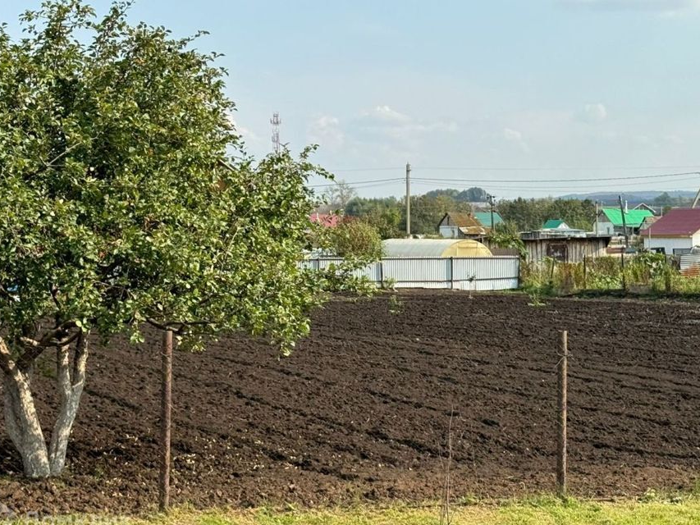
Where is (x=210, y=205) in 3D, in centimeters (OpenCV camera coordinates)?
(-115, -47, 740)

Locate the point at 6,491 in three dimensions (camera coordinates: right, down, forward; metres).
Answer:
(-2.81, 1.87, 7.30)

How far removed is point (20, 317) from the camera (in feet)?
22.6

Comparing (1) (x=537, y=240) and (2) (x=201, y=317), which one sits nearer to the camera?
(2) (x=201, y=317)

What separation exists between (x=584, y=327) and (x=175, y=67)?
622 inches

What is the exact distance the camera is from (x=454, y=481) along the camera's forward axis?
26.3 ft

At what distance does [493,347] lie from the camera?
58.7 ft

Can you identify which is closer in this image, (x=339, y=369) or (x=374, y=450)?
(x=374, y=450)

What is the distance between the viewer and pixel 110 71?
300 inches

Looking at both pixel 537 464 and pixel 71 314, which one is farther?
pixel 537 464

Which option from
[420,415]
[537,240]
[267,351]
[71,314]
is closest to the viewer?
[71,314]

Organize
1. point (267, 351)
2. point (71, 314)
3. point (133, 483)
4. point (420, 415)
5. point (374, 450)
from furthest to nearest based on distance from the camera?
point (267, 351) → point (420, 415) → point (374, 450) → point (133, 483) → point (71, 314)

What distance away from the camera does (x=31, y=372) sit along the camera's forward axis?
354 inches

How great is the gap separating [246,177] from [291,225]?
0.60 metres

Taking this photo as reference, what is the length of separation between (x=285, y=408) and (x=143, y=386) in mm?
2557

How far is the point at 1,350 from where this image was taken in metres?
7.70

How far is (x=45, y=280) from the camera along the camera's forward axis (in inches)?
257

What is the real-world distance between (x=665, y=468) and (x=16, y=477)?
20.2ft

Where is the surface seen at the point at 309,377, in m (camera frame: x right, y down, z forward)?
(-0.62, 1.78, 13.80)

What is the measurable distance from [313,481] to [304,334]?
1319 millimetres

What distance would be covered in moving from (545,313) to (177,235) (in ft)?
64.3

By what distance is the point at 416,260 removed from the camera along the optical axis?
39203 mm

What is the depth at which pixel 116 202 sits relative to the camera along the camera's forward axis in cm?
679
